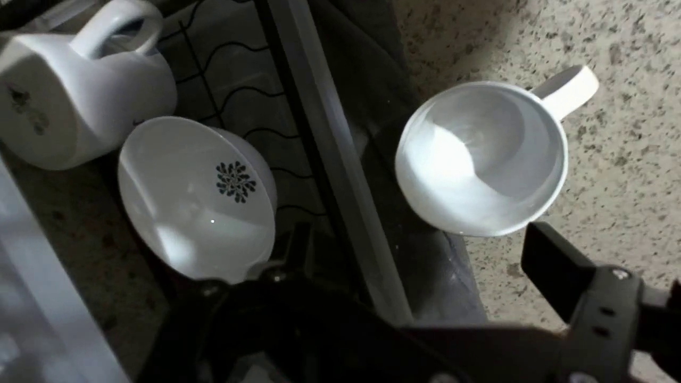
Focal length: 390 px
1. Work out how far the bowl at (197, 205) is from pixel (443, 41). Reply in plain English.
I get 10.4 inches.
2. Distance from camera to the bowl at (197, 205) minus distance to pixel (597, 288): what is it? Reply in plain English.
The gap is 10.5 inches.
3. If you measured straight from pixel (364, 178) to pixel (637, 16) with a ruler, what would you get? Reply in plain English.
It comes to 9.0 inches.
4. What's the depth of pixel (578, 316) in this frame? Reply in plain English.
It's roughly 3.5 inches from the lens.
